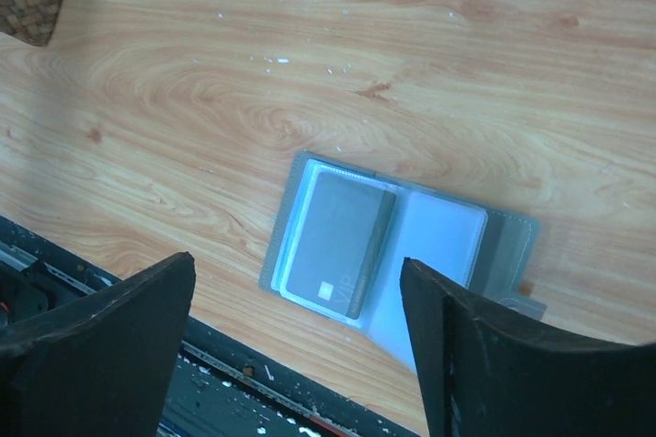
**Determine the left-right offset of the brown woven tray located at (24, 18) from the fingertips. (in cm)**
left 25.8

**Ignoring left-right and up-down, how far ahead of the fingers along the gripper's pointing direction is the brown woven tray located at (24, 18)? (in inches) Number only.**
11.2

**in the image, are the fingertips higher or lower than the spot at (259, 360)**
higher

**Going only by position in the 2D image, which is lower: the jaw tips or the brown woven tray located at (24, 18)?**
the jaw tips

